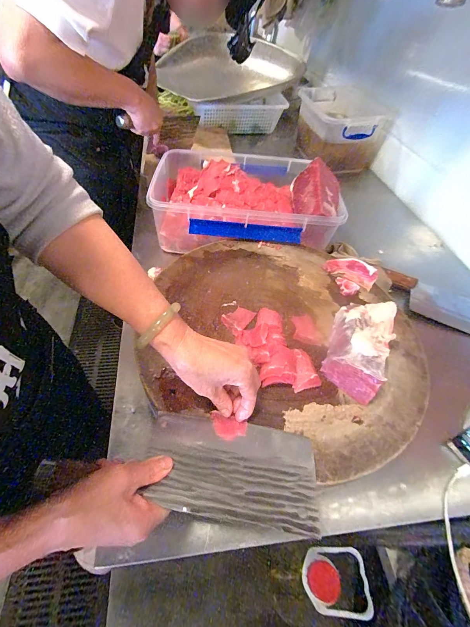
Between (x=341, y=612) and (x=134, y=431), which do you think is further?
(x=341, y=612)

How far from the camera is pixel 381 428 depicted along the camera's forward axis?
38.0cm

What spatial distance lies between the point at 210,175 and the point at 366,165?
0.653 m

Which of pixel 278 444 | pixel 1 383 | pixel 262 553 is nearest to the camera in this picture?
pixel 1 383

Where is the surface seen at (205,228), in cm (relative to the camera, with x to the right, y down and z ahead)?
(-6.4, -17.6, 57.8)

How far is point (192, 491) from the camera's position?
0.965 feet

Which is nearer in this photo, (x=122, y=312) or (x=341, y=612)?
(x=122, y=312)

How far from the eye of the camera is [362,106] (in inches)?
40.29

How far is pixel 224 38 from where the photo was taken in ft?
3.737

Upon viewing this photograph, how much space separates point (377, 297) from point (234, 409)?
345 millimetres

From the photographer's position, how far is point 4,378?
197 millimetres

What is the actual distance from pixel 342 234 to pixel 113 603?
1.275 metres

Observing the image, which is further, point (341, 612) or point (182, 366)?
point (341, 612)

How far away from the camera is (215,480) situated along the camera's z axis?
30.5cm

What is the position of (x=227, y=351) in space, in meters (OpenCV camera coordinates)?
(-0.010, 0.041, 0.317)

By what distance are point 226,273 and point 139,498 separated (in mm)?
369

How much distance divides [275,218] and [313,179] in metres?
0.139

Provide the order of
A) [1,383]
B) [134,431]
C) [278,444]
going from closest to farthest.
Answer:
[1,383]
[278,444]
[134,431]

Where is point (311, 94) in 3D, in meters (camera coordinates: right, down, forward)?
(0.271, -0.785, 1.015)

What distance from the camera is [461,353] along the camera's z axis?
0.591 meters

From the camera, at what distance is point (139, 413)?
0.425 metres

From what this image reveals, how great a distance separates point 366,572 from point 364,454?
0.508 metres

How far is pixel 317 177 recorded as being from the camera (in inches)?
24.10
